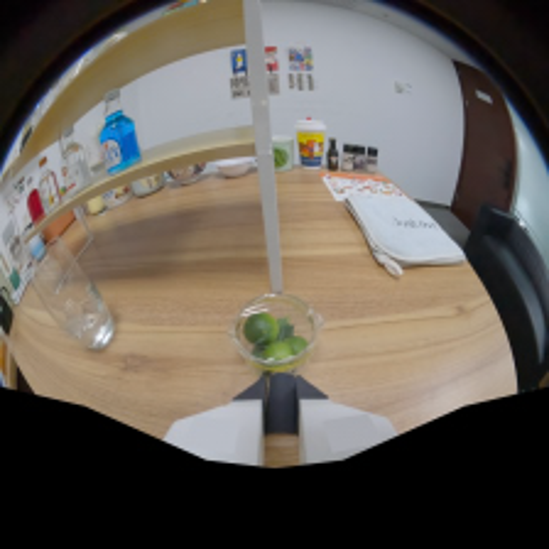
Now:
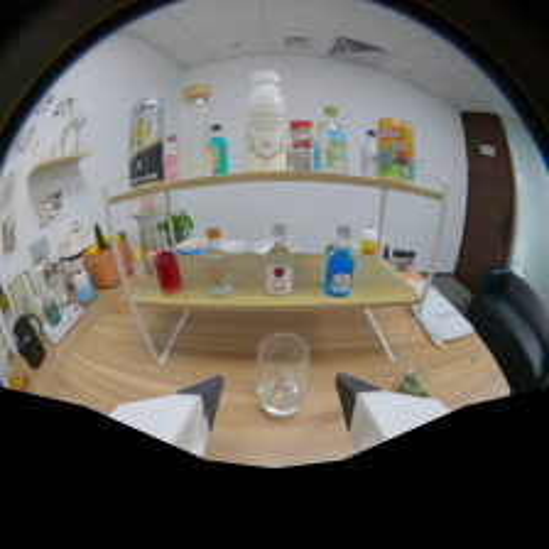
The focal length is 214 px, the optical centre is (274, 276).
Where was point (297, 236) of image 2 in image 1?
hidden
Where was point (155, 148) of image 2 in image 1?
out of view
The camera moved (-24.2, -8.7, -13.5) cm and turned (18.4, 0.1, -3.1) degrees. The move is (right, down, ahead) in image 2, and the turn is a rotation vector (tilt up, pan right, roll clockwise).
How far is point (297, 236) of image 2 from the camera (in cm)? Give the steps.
In image 1: hidden, so can't triangulate
Estimated depth ≈ 212.5 cm
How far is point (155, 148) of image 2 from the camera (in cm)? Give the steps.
In image 1: out of view, so can't triangulate
Estimated depth ≈ 21.9 cm
